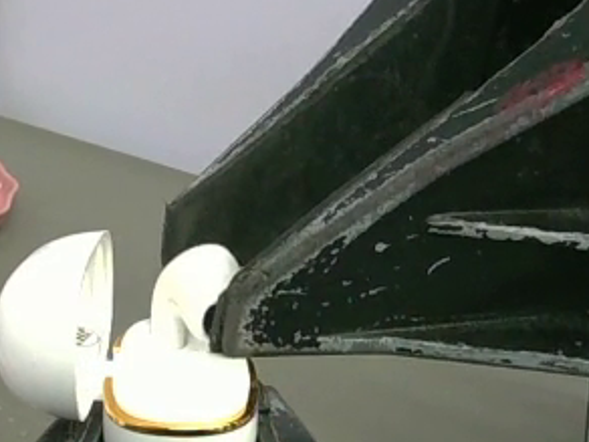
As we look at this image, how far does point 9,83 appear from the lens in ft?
3.081

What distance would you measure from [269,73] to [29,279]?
0.735 metres

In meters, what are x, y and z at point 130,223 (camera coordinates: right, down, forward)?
(-0.147, 0.002, 0.695)

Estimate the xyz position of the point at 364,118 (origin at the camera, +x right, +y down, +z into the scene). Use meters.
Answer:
(0.012, -0.019, 0.151)

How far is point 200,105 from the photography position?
86.3 centimetres

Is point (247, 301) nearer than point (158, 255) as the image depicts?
Yes

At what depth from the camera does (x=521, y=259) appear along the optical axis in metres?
0.142

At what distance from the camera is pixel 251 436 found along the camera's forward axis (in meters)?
0.108

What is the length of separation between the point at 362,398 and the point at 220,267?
415 millimetres

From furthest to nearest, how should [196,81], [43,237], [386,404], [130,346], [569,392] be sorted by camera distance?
1. [196,81]
2. [43,237]
3. [569,392]
4. [386,404]
5. [130,346]

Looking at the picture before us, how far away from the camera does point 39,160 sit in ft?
2.581

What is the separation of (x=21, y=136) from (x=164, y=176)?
0.565ft

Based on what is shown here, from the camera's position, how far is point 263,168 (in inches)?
5.77

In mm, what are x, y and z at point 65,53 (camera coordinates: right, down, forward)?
(-263, -192, 899)

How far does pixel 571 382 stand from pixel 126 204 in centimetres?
40.3

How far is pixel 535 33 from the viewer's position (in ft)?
0.512

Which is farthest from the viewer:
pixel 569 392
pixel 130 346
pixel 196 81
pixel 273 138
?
pixel 196 81

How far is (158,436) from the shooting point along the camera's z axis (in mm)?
100

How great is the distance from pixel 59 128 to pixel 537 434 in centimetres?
65.1

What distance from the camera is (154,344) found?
0.119 meters

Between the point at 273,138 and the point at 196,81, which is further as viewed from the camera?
the point at 196,81

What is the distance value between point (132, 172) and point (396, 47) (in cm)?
67.8

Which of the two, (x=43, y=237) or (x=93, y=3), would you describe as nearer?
(x=43, y=237)
